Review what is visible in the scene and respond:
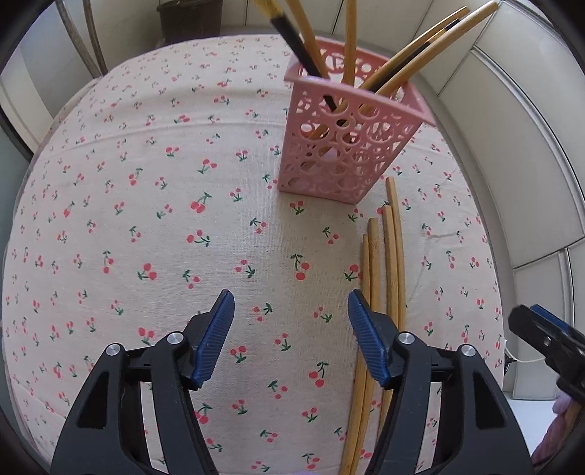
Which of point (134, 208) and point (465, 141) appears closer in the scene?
point (134, 208)

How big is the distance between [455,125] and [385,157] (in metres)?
0.875

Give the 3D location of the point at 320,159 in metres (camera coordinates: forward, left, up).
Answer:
(0.135, -0.018, 0.050)

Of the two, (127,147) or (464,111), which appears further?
(464,111)

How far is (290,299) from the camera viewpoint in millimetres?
149

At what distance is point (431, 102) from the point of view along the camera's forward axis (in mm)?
736

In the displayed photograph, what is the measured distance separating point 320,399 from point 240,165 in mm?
192

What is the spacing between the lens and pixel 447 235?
19.1 centimetres

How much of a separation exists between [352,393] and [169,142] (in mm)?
263

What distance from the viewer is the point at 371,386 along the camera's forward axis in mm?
131

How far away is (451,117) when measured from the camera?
63.9 cm

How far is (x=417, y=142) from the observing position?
0.764 ft

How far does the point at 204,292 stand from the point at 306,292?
7.0 cm

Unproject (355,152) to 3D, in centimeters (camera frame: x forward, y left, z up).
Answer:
(12.4, -3.7, 5.1)

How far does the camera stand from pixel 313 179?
0.157 meters

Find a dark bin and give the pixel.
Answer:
[190,14]

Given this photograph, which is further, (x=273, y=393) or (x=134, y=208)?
(x=134, y=208)

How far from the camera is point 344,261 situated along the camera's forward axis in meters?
0.164

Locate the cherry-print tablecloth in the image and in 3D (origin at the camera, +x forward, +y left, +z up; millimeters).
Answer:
[145,219], at (150, 116, 16)

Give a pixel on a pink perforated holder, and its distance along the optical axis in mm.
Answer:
(344, 139), 118 mm
